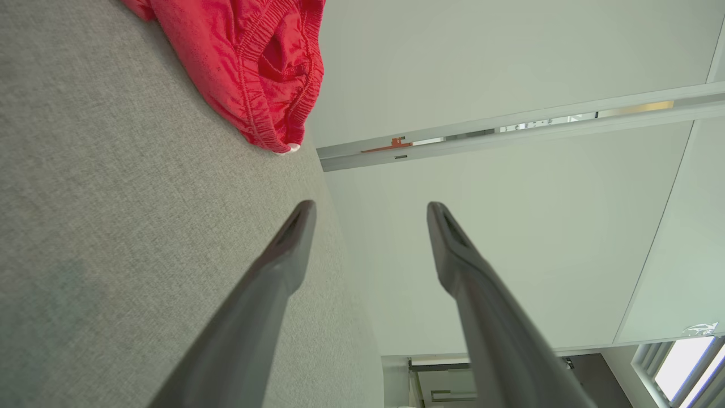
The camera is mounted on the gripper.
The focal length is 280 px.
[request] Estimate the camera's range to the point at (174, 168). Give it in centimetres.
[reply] About 17.1 centimetres.
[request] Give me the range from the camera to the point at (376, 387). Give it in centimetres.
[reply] About 62.5 centimetres.
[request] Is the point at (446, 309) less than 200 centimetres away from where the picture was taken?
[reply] Yes.
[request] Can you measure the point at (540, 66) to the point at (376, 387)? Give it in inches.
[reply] About 32.6 inches.
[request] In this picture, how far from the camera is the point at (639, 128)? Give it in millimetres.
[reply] About 661 millimetres.
